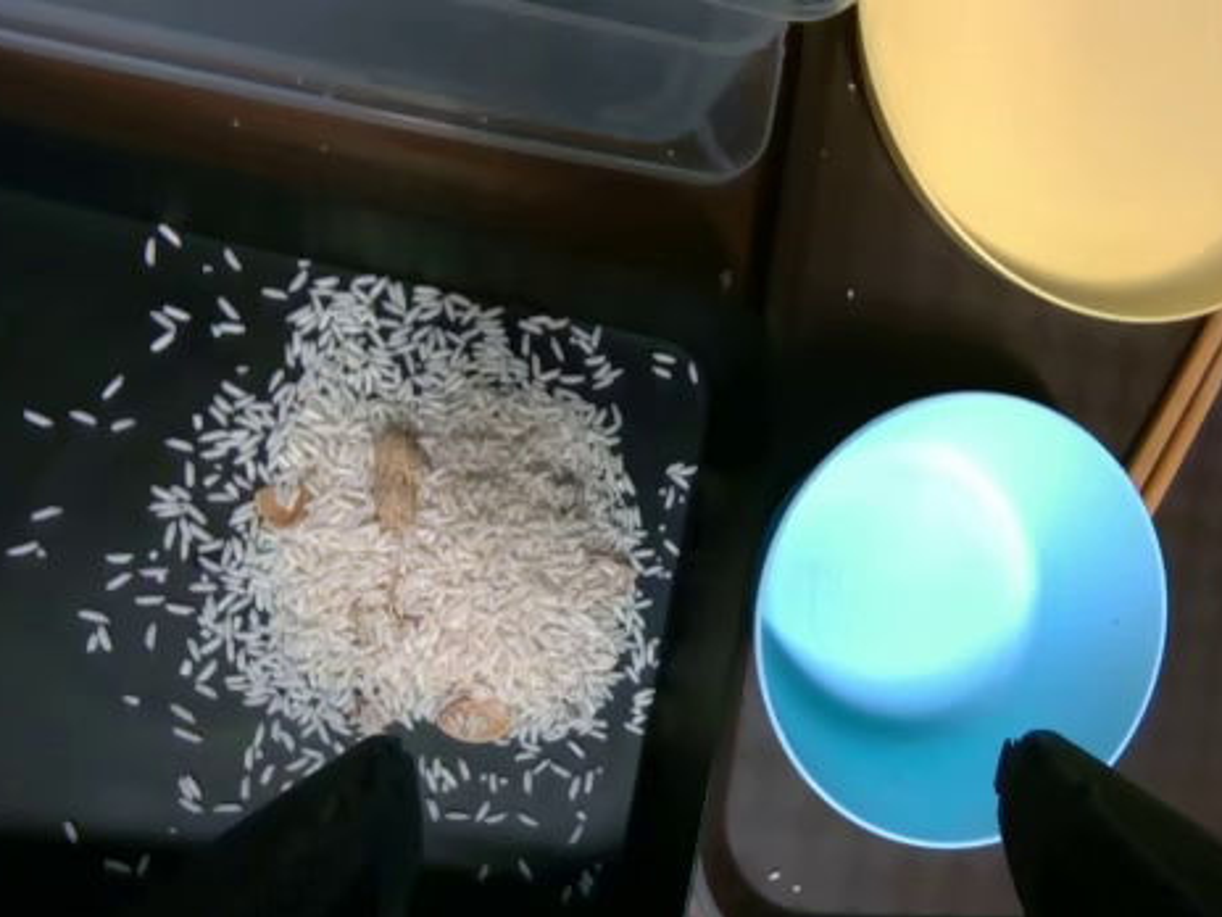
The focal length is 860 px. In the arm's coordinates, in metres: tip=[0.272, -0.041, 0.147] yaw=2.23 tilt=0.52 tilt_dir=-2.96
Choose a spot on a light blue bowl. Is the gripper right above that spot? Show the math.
Light blue bowl: pixel (965, 581)
Spot straight below the gripper: (563, 593)
Offset right in the picture: about 0.124 m
Offset up in the picture: about 0.001 m
Picture right, in the arm's axes = (cos(yaw), sin(yaw)) = (cos(2.23), sin(2.23)) = (-0.612, 0.790)
Picture up, in the arm's axes = (-sin(yaw), cos(yaw)) = (-0.790, -0.612)
Move = offset right * picture right + offset up * picture up = 0.124 * (-0.612, 0.790) + 0.001 * (-0.790, -0.612) = (-0.077, 0.097) m
Target = tip + move = (0.272, -0.041) + (-0.077, 0.097) = (0.195, 0.056) m
Distance to move = sqrt((-0.077)^2 + 0.097^2) = 0.124 m
Lined up (within 0.02 m)? 0.124 >= 0.02, so no
